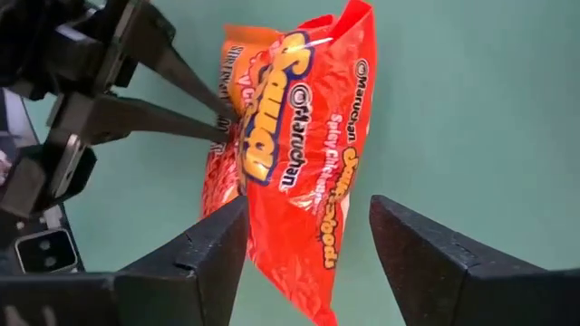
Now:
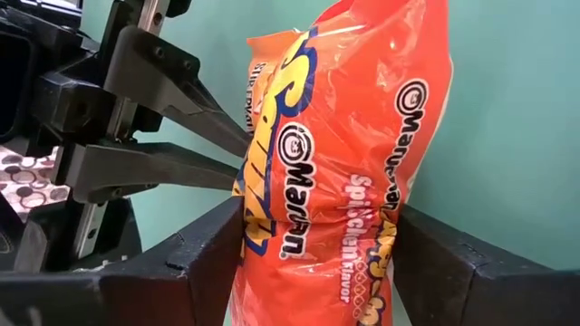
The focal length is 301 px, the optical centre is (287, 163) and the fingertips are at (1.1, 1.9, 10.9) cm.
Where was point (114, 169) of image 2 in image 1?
[115, 118]
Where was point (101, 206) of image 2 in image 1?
[80, 150]
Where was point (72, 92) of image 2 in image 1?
[86, 47]
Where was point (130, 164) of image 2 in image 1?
[130, 114]
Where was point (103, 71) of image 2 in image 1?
[109, 31]
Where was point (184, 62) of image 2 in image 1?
[168, 32]
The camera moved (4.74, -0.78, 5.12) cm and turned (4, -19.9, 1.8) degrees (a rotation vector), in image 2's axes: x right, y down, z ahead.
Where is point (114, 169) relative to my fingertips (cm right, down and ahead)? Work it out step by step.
Match in image 1: (115, 118)
Lens distortion: small
Corrected for the turn = (115, 118) rotated by (-4, 19.9, -1.8) degrees = (235, 147)
Shift in x = 235 − 114 = 121 px
Pixels from centre = 235 − 287 = -52 px
Depth = (focal length × move right − pixels from centre × move ahead) / shift = (301 × 4.74 − (-52) × 5.12) / 121 = (1426.74 − (-266.24)) / 121 = 1692.98 / 121 = 14.0 cm
Right of the camera ≈ -8.2 cm
Down from the camera ≈ 0.3 cm
From the fingertips = (right, down, depth) − fingertips = (-8.2, 0.3, 14.0) − (1.1, 1.9, 10.9) = (-9.3, -1.6, 3.1) cm
If I closed now, would that point be between the fingertips? no
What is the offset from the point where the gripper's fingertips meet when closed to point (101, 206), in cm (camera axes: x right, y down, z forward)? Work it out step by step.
Match in image 1: (80, 150)
Lens distortion: small
Corrected for the turn = (80, 150) rotated by (-4, 19.9, -1.8) degrees = (209, 176)
Shift in x = 209 − 101 = 108 px
Pixels from centre = 209 − 287 = -78 px
Depth = (focal length × move right − pixels from centre × move ahead) / shift = (301 × 4.74 − (-78) × 5.12) / 108 = (1426.74 − (-399.36)) / 108 = 1826.1 / 108 = 16.9 cm
Right of the camera ≈ -10.6 cm
Down from the camera ≈ 2.4 cm
From the fingertips = (right, down, depth) − fingertips = (-10.6, 2.4, 16.9) − (1.1, 1.9, 10.9) = (-11.7, 0.5, 6.0) cm
If I closed now, would that point be between the fingertips? no
